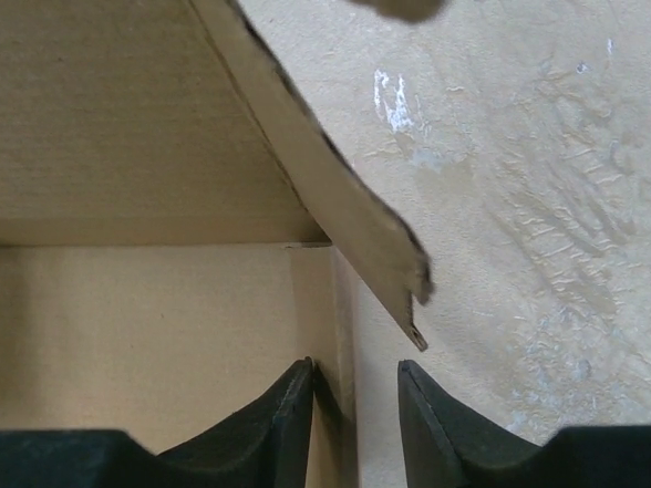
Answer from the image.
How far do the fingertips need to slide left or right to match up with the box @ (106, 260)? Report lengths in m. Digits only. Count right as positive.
-0.097
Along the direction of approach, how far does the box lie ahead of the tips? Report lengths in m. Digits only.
0.048
